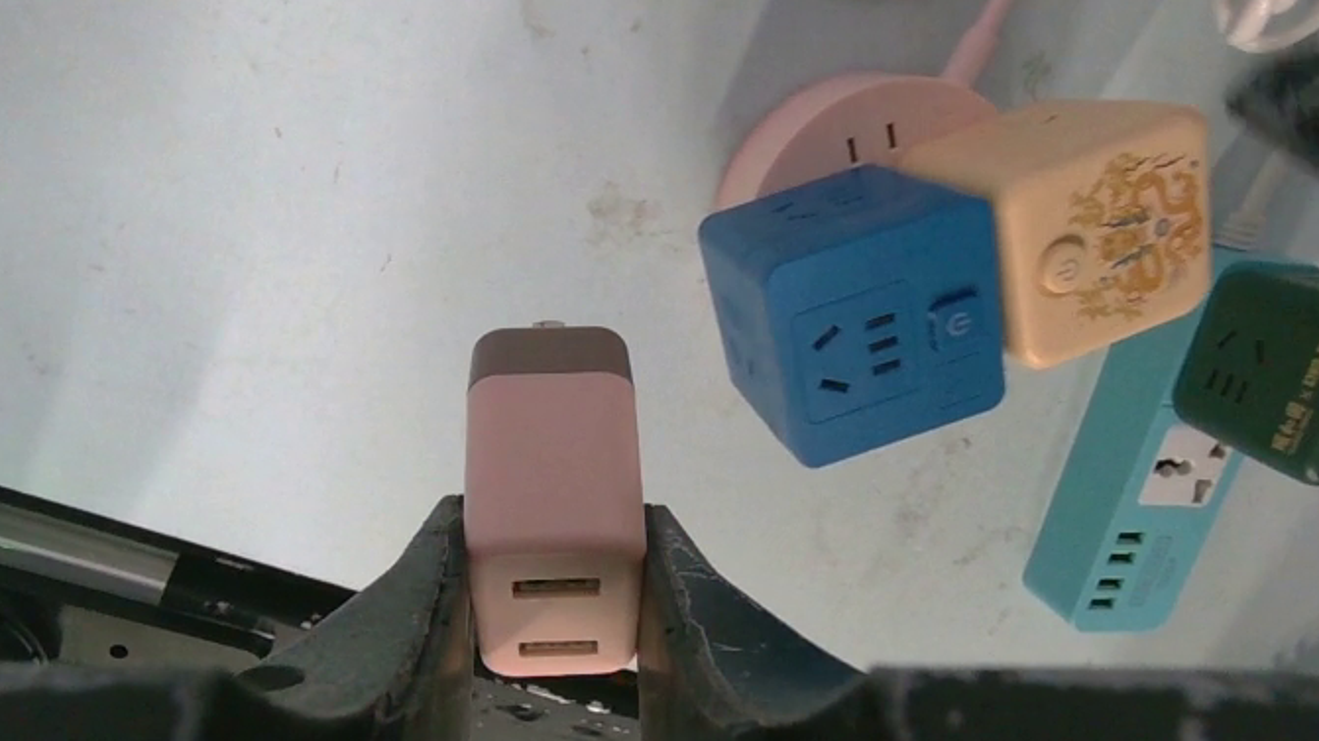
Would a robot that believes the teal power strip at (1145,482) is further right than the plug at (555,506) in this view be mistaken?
no
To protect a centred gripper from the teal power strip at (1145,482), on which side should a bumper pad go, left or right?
right
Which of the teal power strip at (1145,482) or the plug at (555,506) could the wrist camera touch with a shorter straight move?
the plug
